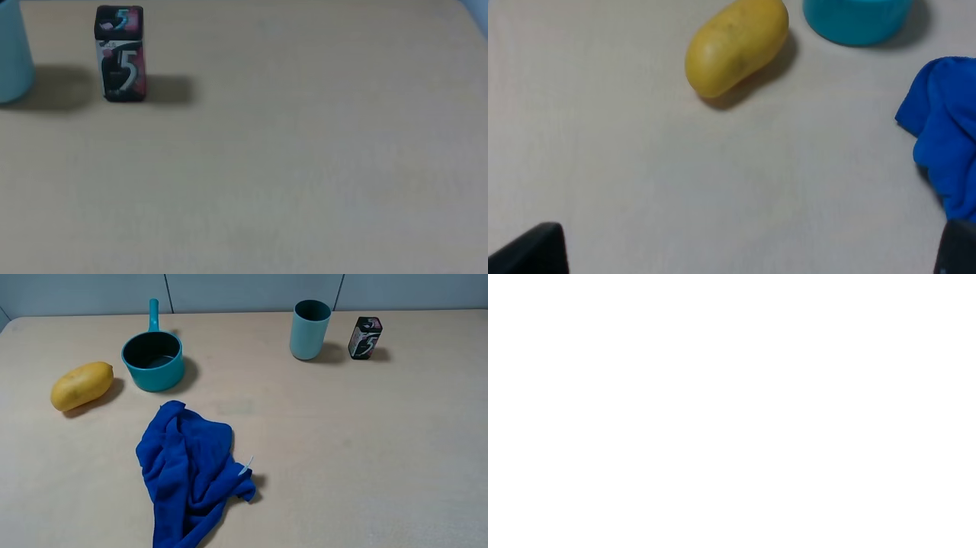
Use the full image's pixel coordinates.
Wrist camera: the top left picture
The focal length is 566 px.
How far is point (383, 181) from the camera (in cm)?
48.3
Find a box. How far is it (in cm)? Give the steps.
Pixel: (120, 52)
Edge pixels: (118, 6), (122, 102)
Size in pixels = √((122 - 118)² + (102 - 6)²) = 96 px
Actual size ≈ 8.8 cm
Depth = focal length · actual size / size in pixels = 566 · 8.8 / 96 = 51.9 cm
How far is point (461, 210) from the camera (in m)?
0.46
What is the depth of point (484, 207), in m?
0.47
